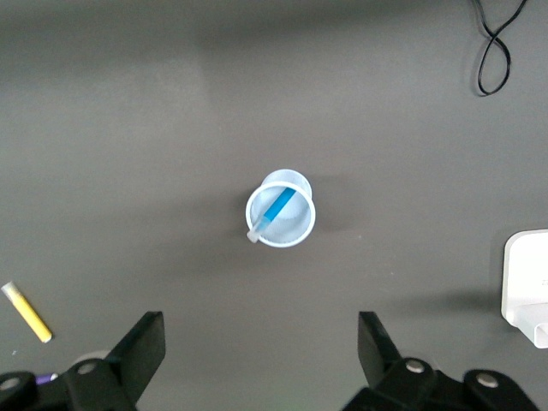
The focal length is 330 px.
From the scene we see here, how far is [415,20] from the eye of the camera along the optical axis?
442 millimetres

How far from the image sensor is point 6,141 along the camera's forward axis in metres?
0.533

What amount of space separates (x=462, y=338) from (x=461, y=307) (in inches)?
2.52

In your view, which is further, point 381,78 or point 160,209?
point 160,209

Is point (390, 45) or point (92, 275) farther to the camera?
point (92, 275)

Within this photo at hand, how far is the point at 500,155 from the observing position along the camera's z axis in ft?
1.589

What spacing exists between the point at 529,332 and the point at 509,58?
1.333 feet

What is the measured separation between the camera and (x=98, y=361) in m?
0.110

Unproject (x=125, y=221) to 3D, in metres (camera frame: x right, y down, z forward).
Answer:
(-0.256, 0.025, 0.560)

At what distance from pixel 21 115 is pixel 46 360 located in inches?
18.97

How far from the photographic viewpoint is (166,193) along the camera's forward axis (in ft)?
1.770

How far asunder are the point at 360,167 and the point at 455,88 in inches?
6.65

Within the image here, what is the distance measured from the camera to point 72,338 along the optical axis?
64.4 cm

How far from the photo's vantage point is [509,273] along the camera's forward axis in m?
0.525

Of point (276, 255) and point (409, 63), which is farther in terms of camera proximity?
point (276, 255)

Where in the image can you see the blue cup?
[282,211]

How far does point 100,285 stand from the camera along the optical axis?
23.69 inches

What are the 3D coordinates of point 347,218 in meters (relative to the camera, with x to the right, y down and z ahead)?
(0.113, 0.019, 0.530)
